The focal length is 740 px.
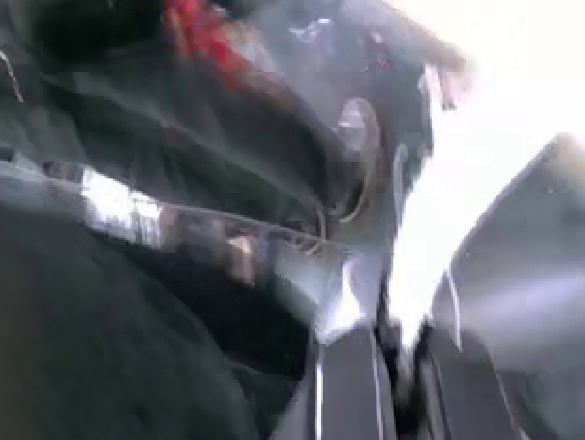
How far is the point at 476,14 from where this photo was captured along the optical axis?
10.83 inches

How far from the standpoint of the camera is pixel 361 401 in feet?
0.243

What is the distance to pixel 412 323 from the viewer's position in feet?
0.283

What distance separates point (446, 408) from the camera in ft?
0.234

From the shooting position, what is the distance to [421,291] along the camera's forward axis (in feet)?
0.291

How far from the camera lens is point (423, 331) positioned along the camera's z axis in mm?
85

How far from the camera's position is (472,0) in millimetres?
280

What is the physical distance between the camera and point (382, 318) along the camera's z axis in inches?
3.47
